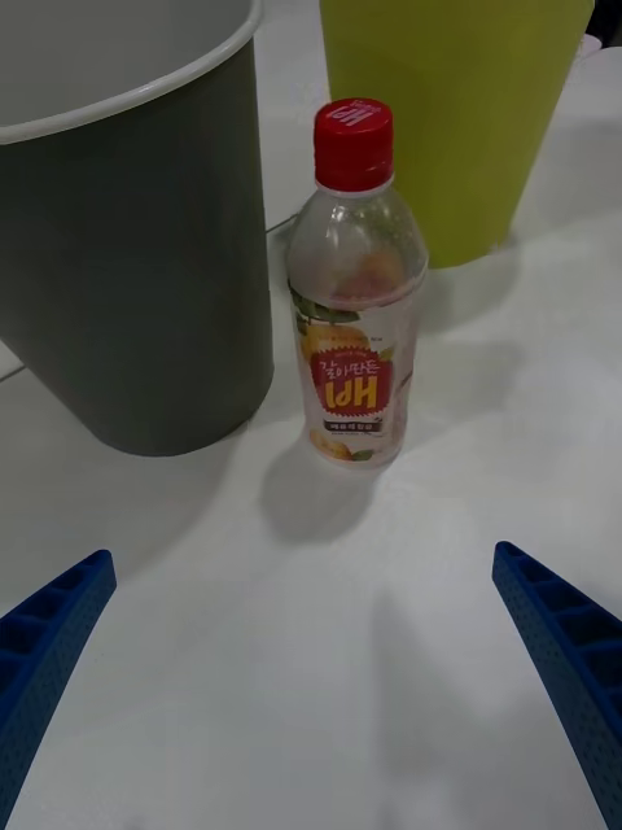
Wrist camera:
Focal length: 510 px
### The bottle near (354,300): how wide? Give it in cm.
Around 6.0 centimetres, I'd say.

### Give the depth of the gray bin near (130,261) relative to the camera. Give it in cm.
I'd say 21.9 centimetres.

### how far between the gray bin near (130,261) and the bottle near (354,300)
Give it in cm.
It's about 9.8 centimetres.

